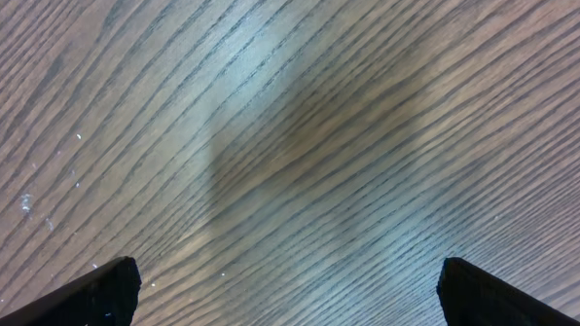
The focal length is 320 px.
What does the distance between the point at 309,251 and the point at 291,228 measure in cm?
1.9

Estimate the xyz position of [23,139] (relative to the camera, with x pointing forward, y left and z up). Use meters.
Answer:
(0.179, 0.155, 0.014)

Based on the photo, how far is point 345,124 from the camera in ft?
0.568

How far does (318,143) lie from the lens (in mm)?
176

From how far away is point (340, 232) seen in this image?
188mm

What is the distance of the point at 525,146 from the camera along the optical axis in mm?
174

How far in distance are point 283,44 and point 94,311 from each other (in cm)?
13.9

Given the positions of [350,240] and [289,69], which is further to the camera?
[350,240]

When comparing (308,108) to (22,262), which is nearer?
(308,108)

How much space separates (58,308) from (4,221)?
0.181 m

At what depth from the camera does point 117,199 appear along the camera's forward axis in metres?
0.187

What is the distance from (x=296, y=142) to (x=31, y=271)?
19.0 cm

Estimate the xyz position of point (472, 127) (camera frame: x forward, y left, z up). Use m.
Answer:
(0.172, -0.099, 0.019)

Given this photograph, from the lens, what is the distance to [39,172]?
0.183 m

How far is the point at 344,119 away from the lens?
0.173m

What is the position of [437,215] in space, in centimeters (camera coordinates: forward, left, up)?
(18.5, -8.6, -3.1)

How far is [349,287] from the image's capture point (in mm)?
197

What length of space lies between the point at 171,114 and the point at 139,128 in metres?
0.021

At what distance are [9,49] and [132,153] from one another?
0.085 m

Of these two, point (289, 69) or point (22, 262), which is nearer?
point (289, 69)

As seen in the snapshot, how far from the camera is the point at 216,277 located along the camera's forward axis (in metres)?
0.198
